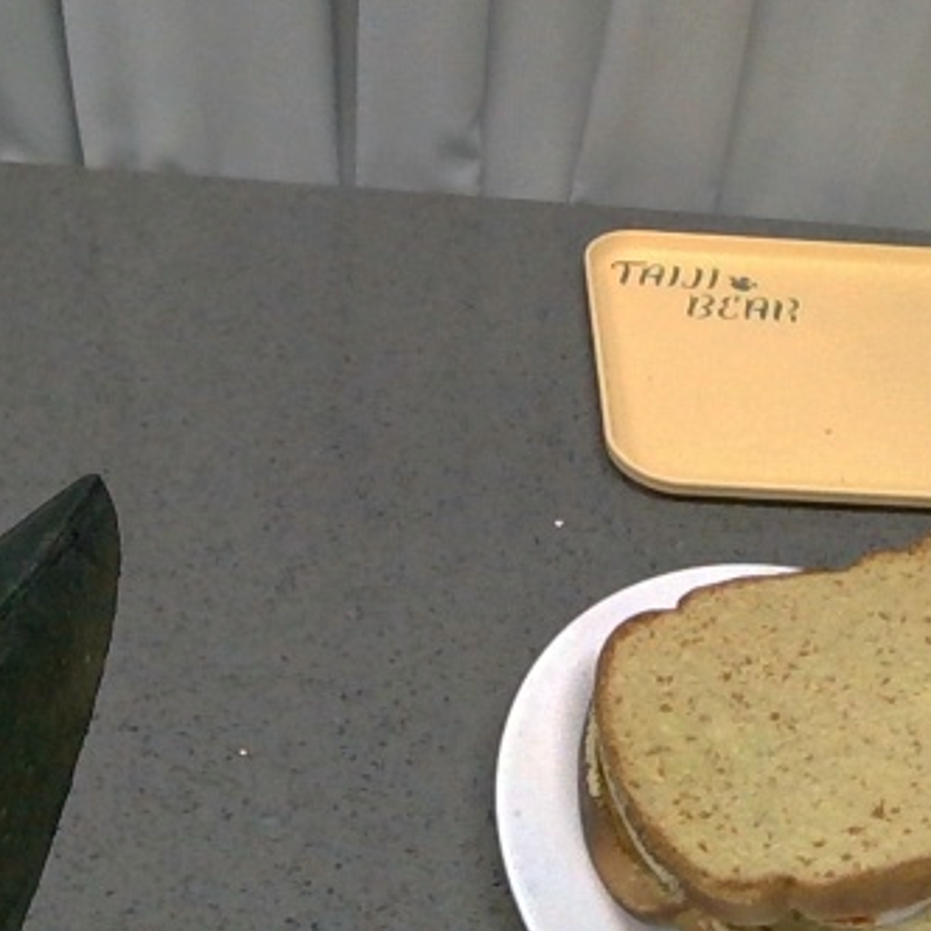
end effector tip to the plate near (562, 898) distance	26.9 cm
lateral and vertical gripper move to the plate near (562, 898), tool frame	right 1.5 cm, then down 24.3 cm
